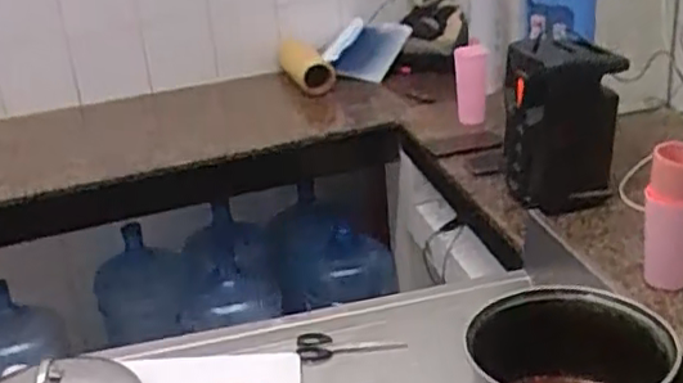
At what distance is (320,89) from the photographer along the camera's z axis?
2417 millimetres

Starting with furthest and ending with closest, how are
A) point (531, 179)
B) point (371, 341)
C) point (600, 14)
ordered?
point (600, 14) → point (531, 179) → point (371, 341)

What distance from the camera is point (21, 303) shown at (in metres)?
2.154

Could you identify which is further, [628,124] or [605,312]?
[628,124]

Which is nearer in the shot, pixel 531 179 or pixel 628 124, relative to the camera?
pixel 531 179

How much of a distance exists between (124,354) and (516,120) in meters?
0.831

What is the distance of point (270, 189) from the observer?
6.774 ft

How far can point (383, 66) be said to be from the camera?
8.532 feet

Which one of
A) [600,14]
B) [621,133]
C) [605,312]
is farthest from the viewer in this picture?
[621,133]

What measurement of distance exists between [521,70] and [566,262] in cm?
34.8

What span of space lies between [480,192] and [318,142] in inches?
22.45

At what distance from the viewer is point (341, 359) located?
1125 mm

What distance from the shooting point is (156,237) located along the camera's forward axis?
91.02 inches

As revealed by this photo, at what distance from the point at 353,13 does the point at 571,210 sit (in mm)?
1374

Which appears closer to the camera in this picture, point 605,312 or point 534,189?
point 605,312

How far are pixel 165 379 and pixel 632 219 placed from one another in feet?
2.958

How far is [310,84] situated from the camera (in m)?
2.555

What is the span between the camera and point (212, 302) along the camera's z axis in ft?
7.013

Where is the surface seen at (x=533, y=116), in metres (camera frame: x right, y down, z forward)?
(0.344, -0.135, 1.396)

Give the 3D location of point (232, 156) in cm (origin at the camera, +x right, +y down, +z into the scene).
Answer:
(-27.3, -8.8, 195.1)

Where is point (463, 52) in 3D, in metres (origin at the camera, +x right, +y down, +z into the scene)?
(0.311, -0.355, 1.982)

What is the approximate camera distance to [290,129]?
78.76 inches

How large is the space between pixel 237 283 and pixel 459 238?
67.7 cm
